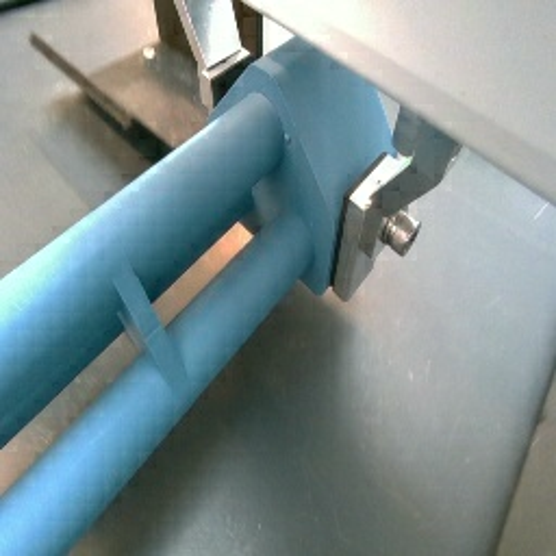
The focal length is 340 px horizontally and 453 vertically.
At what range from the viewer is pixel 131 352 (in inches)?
5.85

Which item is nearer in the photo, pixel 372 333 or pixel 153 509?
pixel 153 509

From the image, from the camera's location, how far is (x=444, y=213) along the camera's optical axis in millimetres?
197

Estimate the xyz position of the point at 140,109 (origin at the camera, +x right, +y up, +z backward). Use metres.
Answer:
(-0.093, 0.089, -0.238)

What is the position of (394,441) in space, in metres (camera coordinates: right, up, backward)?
(0.047, -0.047, -0.130)

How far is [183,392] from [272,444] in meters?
0.042

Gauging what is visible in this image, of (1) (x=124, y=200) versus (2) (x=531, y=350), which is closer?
(1) (x=124, y=200)

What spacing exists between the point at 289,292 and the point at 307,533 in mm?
79

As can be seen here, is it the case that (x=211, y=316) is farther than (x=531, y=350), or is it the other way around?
(x=531, y=350)

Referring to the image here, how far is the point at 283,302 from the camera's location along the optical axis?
6.42 inches

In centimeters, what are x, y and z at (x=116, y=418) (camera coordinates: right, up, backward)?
(-4.5, -3.0, -9.7)

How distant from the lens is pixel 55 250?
91 mm

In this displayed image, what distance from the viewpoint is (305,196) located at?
5.08 inches

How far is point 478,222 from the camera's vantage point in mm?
194

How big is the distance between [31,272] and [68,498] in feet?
0.152

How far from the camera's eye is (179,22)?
0.268 meters

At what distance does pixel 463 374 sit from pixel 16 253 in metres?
0.224

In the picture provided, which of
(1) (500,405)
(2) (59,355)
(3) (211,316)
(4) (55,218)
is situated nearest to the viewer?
(2) (59,355)

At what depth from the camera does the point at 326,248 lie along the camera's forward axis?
13.2 cm

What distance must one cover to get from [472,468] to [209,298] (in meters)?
0.108

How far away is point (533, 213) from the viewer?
0.651ft

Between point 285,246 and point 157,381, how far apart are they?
0.058 m

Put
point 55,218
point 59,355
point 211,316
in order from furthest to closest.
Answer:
point 55,218
point 211,316
point 59,355
